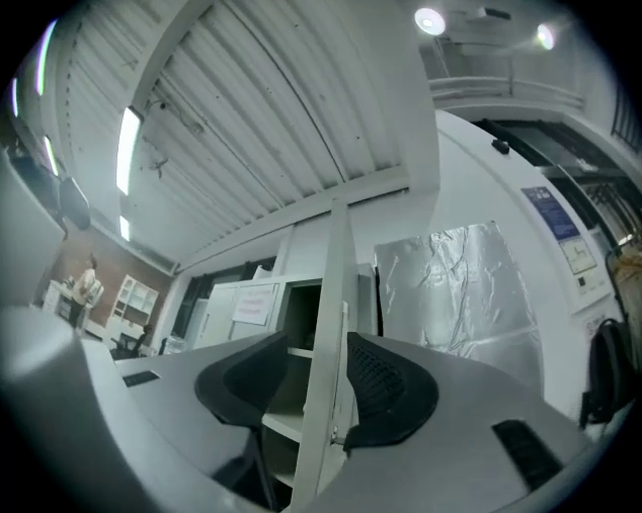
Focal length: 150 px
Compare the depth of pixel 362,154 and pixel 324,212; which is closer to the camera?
Pretty sure it's pixel 362,154.
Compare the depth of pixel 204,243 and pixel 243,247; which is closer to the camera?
Pretty sure it's pixel 243,247.
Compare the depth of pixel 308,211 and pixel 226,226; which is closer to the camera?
Pretty sure it's pixel 308,211.
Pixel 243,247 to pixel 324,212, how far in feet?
roughly 3.9 ft
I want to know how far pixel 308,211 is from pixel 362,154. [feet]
Around 2.3 ft.
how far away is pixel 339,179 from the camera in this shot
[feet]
The depth is 4.3 ft.
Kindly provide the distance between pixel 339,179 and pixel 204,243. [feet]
Estimated: 8.8 ft.
